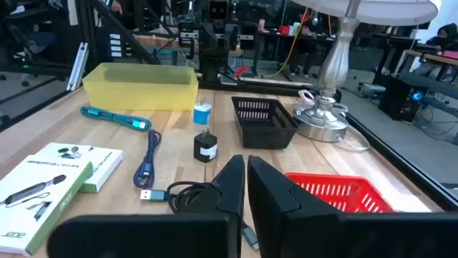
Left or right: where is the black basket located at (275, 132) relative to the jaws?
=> right
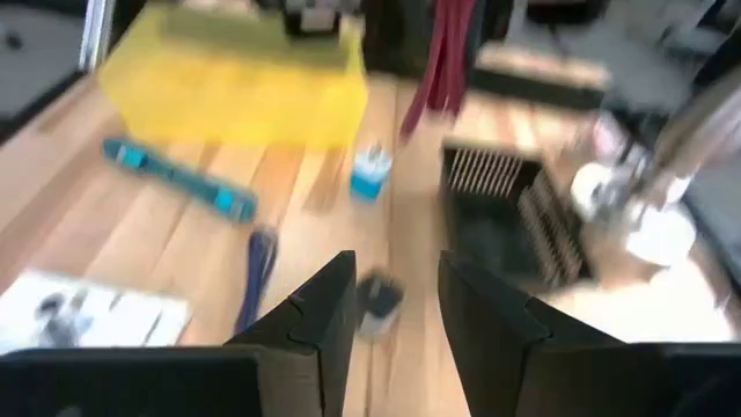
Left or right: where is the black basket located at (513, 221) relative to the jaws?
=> right
